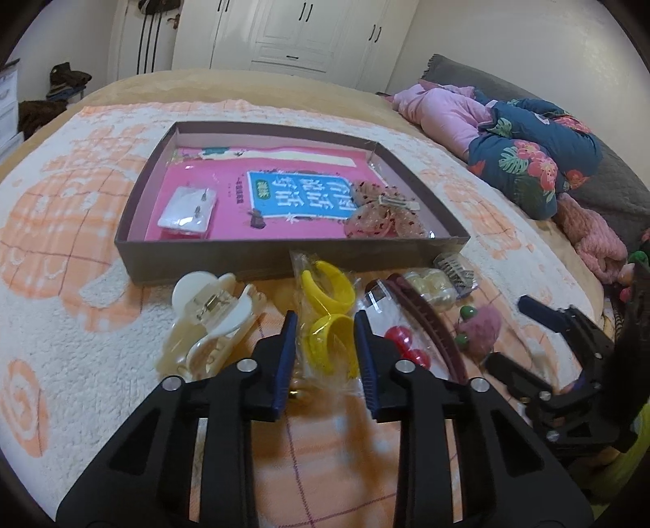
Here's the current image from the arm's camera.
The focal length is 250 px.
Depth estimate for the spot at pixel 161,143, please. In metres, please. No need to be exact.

0.20 m

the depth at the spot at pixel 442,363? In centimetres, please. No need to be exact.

13 cm

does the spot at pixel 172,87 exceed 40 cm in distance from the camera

yes

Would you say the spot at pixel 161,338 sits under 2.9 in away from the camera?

no

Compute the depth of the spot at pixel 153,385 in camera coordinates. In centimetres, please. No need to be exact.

9 cm

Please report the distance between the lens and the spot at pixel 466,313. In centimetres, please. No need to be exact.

17 cm

